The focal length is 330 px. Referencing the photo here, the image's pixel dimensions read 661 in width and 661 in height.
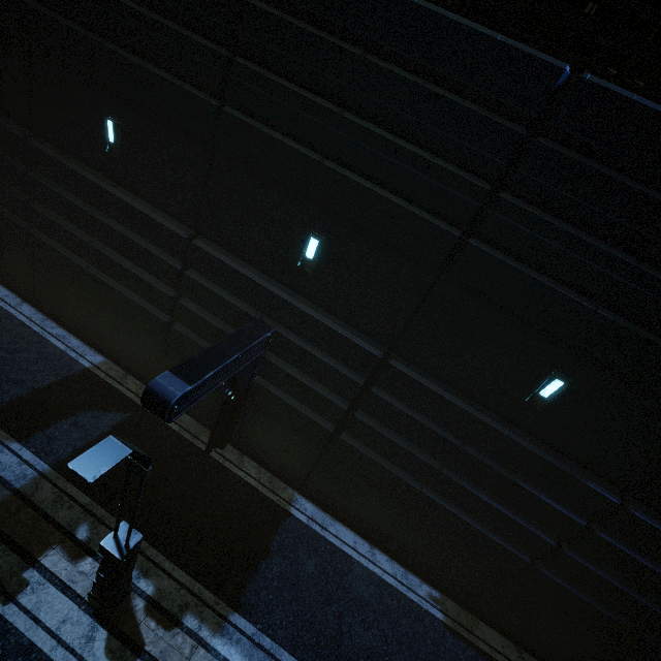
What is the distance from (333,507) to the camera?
1064 cm

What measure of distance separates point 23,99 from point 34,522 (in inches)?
438

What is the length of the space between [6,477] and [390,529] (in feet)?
33.3

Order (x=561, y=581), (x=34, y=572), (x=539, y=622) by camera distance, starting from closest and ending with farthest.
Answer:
(x=34, y=572), (x=561, y=581), (x=539, y=622)

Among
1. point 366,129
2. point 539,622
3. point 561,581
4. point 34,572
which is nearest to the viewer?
point 366,129

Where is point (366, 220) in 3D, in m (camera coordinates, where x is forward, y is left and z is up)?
(6.95, -0.75, 2.31)

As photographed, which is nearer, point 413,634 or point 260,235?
point 260,235

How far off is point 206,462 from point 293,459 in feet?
8.89

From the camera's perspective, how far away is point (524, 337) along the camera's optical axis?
6871 millimetres

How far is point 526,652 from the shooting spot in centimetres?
971

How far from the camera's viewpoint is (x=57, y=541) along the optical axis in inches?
289

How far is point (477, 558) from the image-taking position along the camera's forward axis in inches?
366

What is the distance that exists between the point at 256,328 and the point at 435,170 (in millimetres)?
5283

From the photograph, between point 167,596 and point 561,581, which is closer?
point 167,596

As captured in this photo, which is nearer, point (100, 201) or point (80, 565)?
point (80, 565)

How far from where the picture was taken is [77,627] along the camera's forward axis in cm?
648

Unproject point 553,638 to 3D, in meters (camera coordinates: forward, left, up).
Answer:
(9.37, -6.31, -8.74)

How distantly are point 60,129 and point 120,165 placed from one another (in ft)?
7.15

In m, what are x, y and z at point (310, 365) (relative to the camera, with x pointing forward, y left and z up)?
(8.74, 0.53, -0.92)

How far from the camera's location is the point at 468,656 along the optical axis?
8.98 meters

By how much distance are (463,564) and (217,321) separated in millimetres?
9971

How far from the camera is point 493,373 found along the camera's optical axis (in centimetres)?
736

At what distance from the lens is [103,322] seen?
1141 cm
